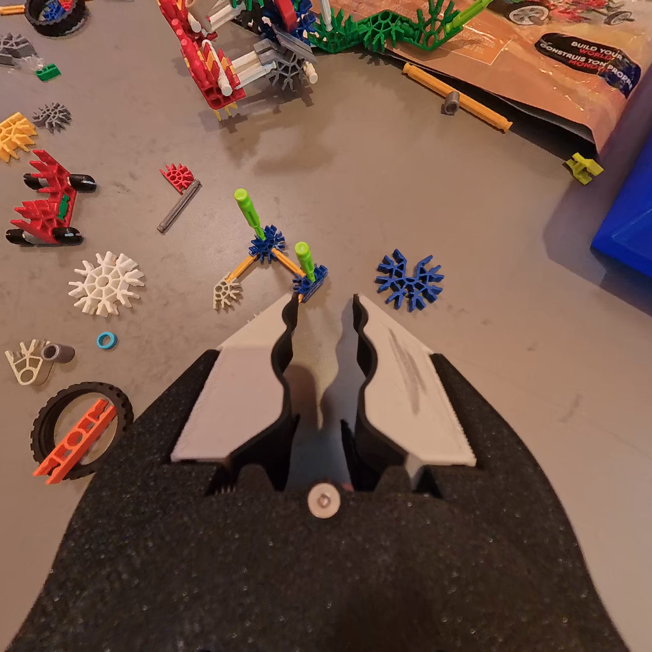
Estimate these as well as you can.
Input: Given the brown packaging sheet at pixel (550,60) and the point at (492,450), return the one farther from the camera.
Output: brown packaging sheet at pixel (550,60)
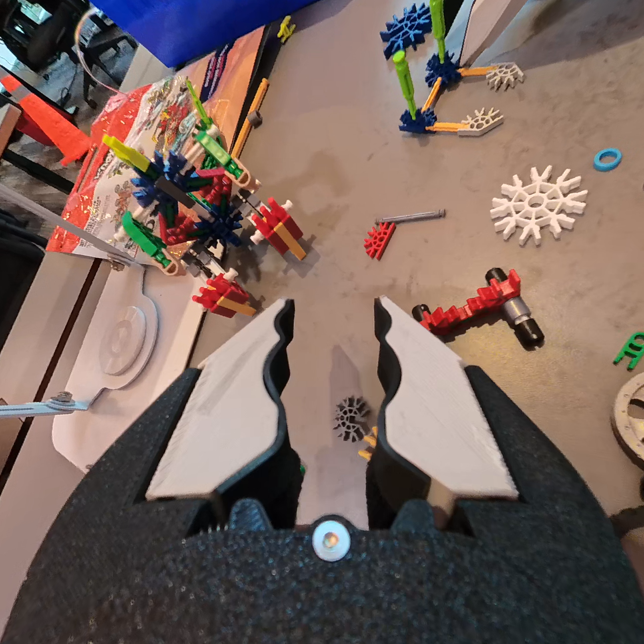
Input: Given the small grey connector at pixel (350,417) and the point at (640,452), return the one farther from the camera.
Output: small grey connector at pixel (350,417)
